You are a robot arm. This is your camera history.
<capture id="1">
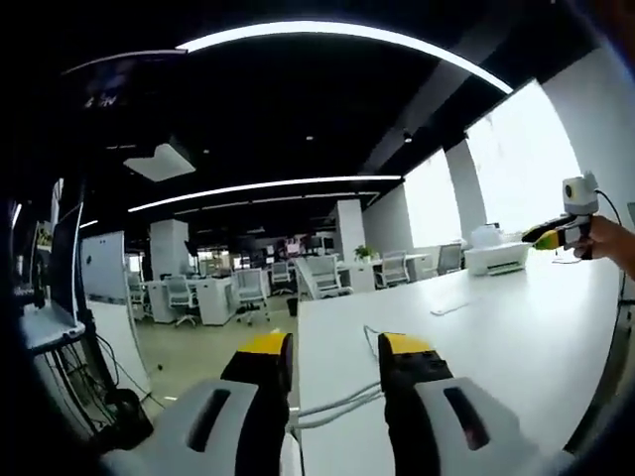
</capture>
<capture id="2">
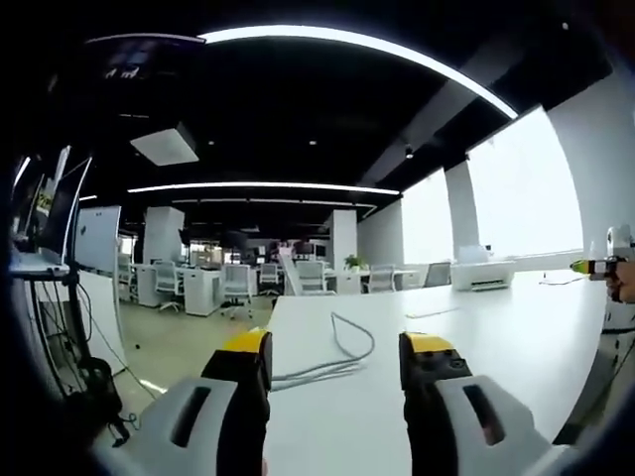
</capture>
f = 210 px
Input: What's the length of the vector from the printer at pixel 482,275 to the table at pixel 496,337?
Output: 2.7 feet.
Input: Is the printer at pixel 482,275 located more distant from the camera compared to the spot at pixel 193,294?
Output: No.
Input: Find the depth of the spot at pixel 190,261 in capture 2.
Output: 13.2 feet.
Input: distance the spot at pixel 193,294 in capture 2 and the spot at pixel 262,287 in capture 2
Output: 8.9 feet.
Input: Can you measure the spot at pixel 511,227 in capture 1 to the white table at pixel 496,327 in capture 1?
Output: 9.0 feet.
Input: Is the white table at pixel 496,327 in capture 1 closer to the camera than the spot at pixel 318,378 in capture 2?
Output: No.
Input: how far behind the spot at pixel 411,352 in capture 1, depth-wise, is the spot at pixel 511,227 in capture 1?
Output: 6.7 feet.
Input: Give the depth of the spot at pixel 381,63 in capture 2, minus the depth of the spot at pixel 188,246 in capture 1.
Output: -7.0 feet.
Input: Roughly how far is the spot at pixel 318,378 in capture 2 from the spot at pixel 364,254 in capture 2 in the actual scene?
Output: 22.5 feet.
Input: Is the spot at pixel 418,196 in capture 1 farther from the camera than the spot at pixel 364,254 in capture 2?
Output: No.
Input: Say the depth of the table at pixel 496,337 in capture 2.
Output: 1.0 feet.
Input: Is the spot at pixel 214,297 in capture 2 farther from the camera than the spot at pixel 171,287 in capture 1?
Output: Yes.
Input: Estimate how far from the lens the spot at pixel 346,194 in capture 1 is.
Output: 18.3 feet.
